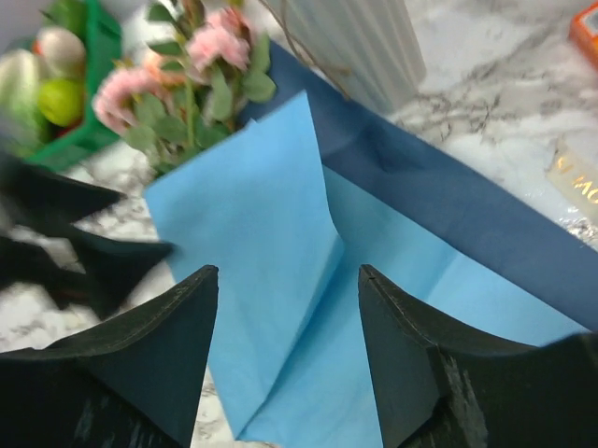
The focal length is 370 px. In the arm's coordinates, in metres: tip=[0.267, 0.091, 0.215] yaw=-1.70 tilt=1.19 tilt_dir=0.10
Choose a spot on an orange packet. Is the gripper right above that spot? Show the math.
Orange packet: pixel (580, 21)
Where the gripper would land: (408, 297)
Error right in the image ≈ 0.149 m
Error up in the image ≈ 0.193 m
Image right, in the arm's axes = (cos(yaw), sin(yaw)) = (cos(-1.70), sin(-1.70)) = (-0.129, -0.992)
Image up, in the arm's axes = (-sin(yaw), cos(yaw)) = (0.992, -0.129)
Move = error right × image right + error up × image up = 0.149 × (-0.129, -0.992) + 0.193 × (0.992, -0.129) = (0.172, -0.173) m
Target = tip + move = (0.267, 0.091) + (0.172, -0.173) = (0.439, -0.082) m
Length of the move = √(0.172² + (-0.173)²) = 0.244 m
Lined up (within 0.02 m)? 0.244 ≥ 0.02, so no
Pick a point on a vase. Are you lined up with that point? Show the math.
Vase: pixel (366, 37)
Where the gripper would land: (408, 297)
Error right in the image ≈ 0.014 m, after correcting for the viewing angle (in raw pixels, the point is left of the landing spot)
Error up in the image ≈ 0.175 m
Image right, in the arm's axes = (cos(yaw), sin(yaw)) = (cos(-1.70), sin(-1.70)) = (-0.129, -0.992)
Image up, in the arm's axes = (-sin(yaw), cos(yaw)) = (0.992, -0.129)
Move = error right × image right + error up × image up = 0.014 × (-0.129, -0.992) + 0.175 × (0.992, -0.129) = (0.172, -0.036) m
Target = tip + move = (0.267, 0.091) + (0.172, -0.036) = (0.439, 0.055) m
Length of the move = √(0.172² + (-0.036)²) = 0.176 m
Lined up (within 0.02 m)? 0.176 ≥ 0.02, so no
